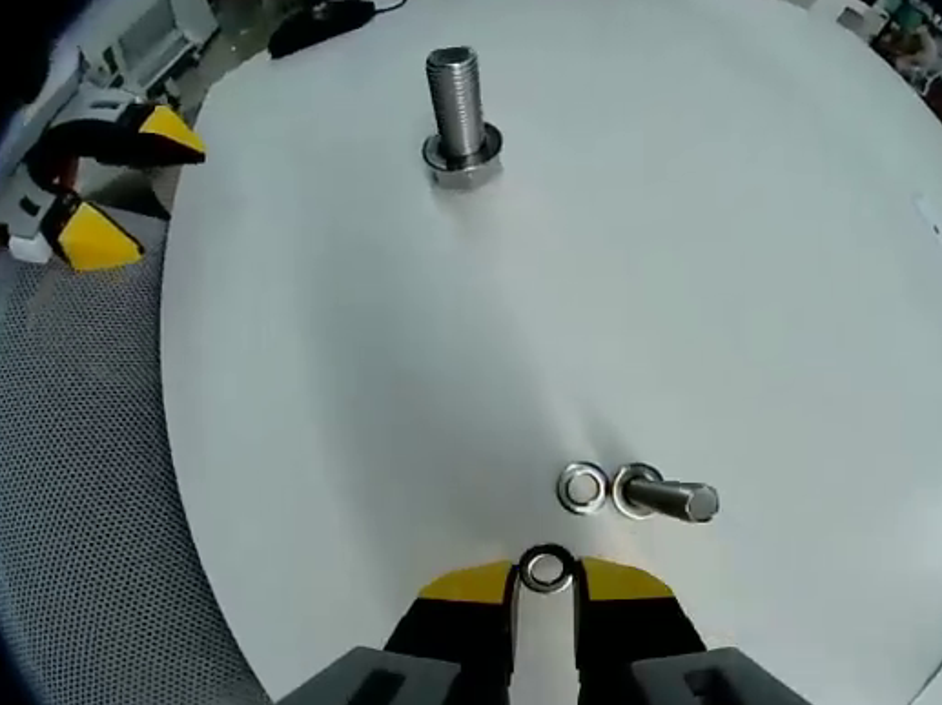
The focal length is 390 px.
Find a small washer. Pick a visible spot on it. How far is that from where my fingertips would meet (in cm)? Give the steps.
Where the fingertips would meet: pixel (559, 551), depth ≈ 12.8 cm
Small washer: pixel (583, 481), depth ≈ 14.1 cm
Forward = object depth - fingertip depth = 14.1 - 12.8 = 1.3 cm
Right of the fingertips ≈ 1.0 cm
Down from the fingertips ≈ -2.2 cm
Distance = √(forward² + right² + down²) = √(1.3² + 1.0² + (-2.2)²) = 2.7 cm
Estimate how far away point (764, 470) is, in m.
0.144
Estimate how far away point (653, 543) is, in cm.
13.8
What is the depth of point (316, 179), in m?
0.166
